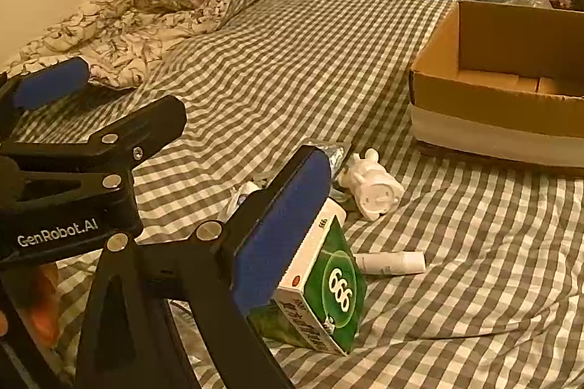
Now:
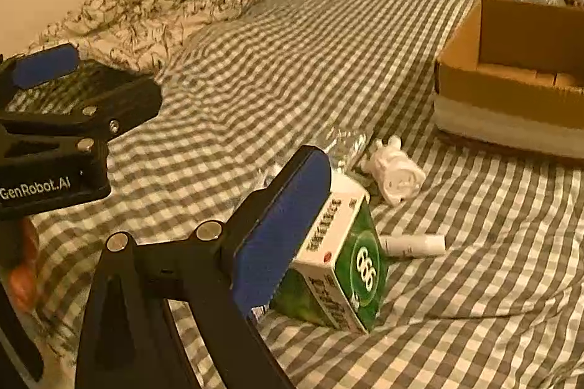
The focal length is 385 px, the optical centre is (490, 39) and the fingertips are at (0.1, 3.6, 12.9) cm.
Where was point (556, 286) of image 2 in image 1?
[542, 302]
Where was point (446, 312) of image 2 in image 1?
[426, 333]
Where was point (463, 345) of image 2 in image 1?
[445, 367]
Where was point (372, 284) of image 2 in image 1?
[349, 305]
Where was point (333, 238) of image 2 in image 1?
[302, 260]
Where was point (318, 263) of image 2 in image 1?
[286, 288]
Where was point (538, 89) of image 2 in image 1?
[518, 97]
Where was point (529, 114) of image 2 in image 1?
[510, 122]
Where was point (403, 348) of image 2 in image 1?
[382, 372]
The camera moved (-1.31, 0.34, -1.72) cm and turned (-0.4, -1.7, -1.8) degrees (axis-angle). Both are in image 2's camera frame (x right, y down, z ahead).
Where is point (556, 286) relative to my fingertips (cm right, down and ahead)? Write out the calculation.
Match in image 1: (542, 302)
Lens distortion: too large to triangulate
Estimated depth ≈ 27.7 cm
Right of the camera ≈ 5.6 cm
Down from the camera ≈ 21.2 cm
From the fingertips = (right, down, depth) - fingertips = (5.6, 21.2, 27.7) - (0.1, 3.6, 12.9) = (5.5, 17.6, 14.8) cm
Between the fingers? no
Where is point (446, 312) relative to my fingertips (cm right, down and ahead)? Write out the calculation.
Match in image 1: (426, 333)
Lens distortion: too large to triangulate
Estimated depth ≈ 24.3 cm
Right of the camera ≈ -3.5 cm
Down from the camera ≈ 21.3 cm
From the fingertips = (right, down, depth) - fingertips = (-3.5, 21.3, 24.3) - (0.1, 3.6, 12.9) = (-3.6, 17.7, 11.4) cm
Between the fingers? no
